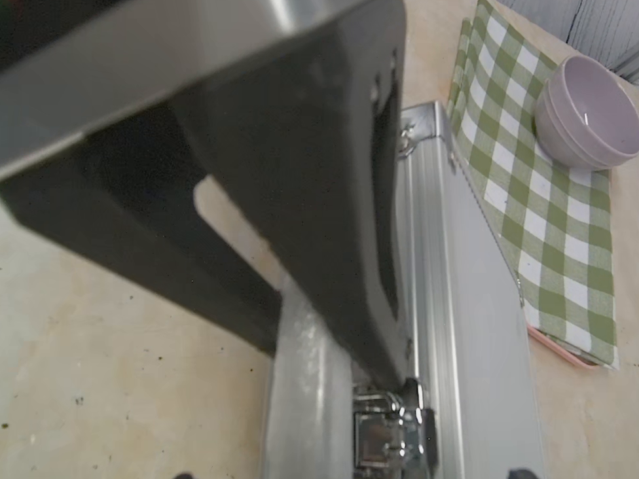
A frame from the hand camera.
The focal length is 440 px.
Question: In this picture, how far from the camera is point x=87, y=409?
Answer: Roughly 8.8 inches

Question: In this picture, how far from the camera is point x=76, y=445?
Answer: Roughly 8.6 inches

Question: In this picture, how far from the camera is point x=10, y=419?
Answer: Roughly 8.4 inches

